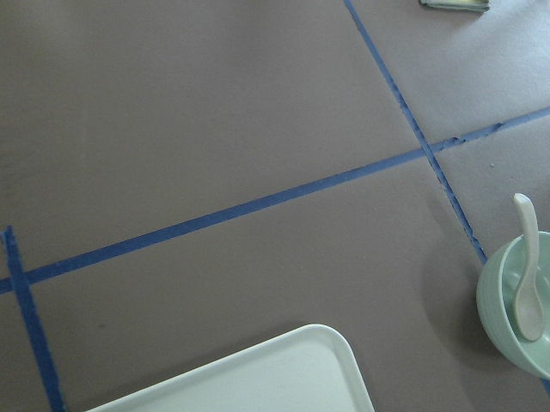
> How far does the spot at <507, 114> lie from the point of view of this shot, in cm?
Approximately 50.1 cm
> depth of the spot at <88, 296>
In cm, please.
Approximately 29.0 cm
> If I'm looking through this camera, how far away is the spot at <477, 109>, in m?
Approximately 0.486 m
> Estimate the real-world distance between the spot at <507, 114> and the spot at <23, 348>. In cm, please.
Approximately 55.8 cm
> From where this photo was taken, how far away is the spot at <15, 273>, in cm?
Approximately 27.9 cm
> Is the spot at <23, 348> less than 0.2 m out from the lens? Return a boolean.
False
